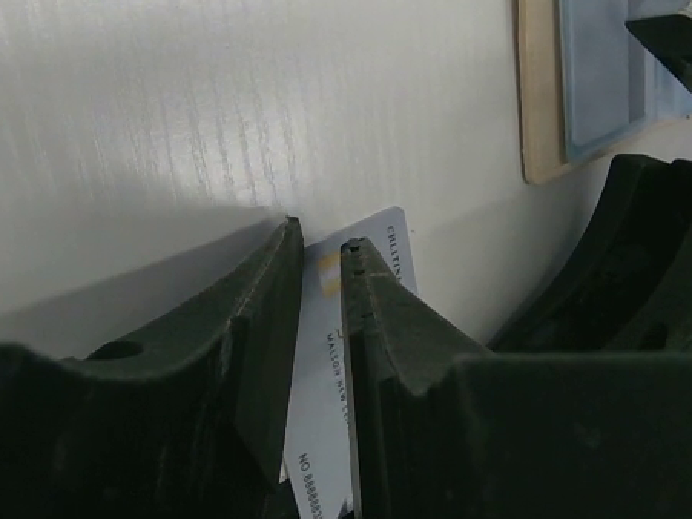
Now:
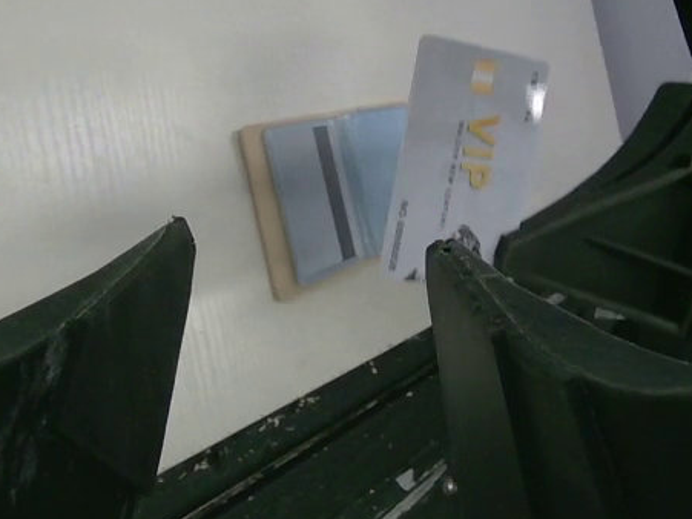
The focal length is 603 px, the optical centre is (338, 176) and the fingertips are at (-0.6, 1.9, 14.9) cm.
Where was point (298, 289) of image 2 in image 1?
[561, 164]
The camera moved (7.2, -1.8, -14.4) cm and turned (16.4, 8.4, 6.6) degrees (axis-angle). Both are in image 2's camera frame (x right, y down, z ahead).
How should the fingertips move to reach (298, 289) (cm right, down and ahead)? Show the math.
Match in image 1: (561, 164)
Lens distortion: small
Without the rotation = (561, 164) rotated by (-16.4, -8.4, -6.6) degrees = (477, 316)
Shift in x = 477 - 298 = 179 px
Pixels from centre = 477 - 338 = 139 px
Depth = (focal length * move right - pixels from centre * move ahead) / shift = (603 * 7.2 - 139 * (-14.4)) / 179 = (4341.6 - (-2001.6)) / 179 = 6343.2 / 179 = 35.4 cm
Right of the camera = (x - centre x) * depth / focal length = (298 - 338) * 35.4 / 603 = -2.3 cm
Down from the camera = (y - centre y) * depth / focal length = (289 - 176) * 35.4 / 603 = 6.6 cm
From the fingertips = (right, down, depth) - fingertips = (-2.3, 6.6, 35.4) - (-0.6, 1.9, 14.9) = (-1.7, 4.7, 20.5) cm
Between the fingers? no
